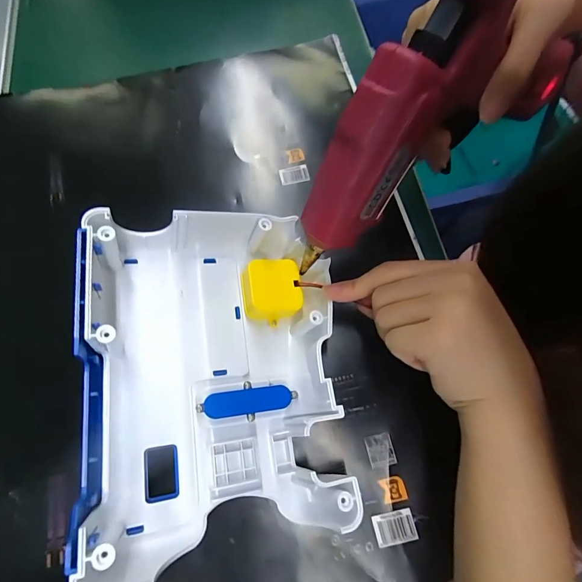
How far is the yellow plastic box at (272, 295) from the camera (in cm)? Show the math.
Opposite edges: (271, 259), (271, 325)
Actual size ~ 4.4 cm
Size in the image = 325 - 259 = 66 px
Focal length ~ 350 px
Distance = focal length * actual size / size in the image = 350 * 4.4 / 66 = 23.3 cm
